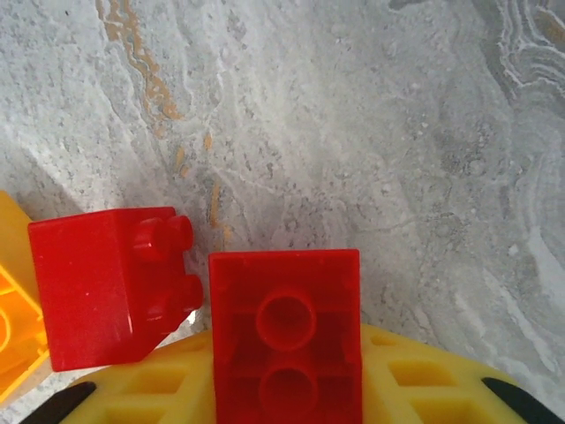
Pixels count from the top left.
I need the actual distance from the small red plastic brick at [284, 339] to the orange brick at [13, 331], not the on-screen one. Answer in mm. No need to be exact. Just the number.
65
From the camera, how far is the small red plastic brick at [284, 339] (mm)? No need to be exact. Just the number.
70
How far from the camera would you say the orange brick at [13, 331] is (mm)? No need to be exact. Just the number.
81
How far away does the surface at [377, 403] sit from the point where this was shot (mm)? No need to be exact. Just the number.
59
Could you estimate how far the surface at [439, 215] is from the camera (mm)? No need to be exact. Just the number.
93
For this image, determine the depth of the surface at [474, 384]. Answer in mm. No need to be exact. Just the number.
60
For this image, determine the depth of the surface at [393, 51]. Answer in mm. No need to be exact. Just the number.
92
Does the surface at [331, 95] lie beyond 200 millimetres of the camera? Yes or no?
no
